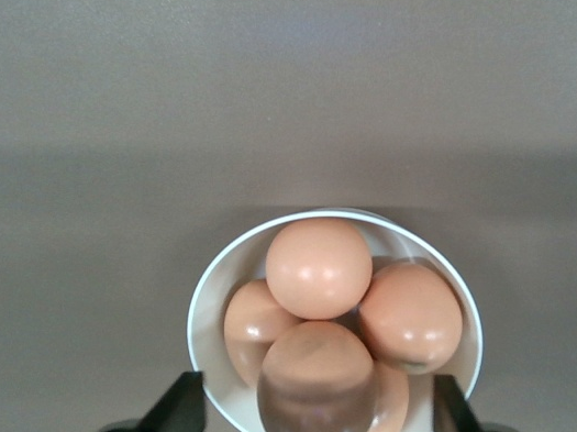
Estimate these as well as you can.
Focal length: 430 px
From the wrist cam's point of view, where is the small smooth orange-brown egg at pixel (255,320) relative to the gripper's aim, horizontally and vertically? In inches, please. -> 1.1 inches left / 0.8 inches up
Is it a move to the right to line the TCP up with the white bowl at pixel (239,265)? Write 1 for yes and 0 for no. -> 0
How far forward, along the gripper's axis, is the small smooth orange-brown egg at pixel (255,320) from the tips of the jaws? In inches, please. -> 0.6 inches
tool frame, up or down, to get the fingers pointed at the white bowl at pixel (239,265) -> up
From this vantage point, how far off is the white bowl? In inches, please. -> 7.1 inches
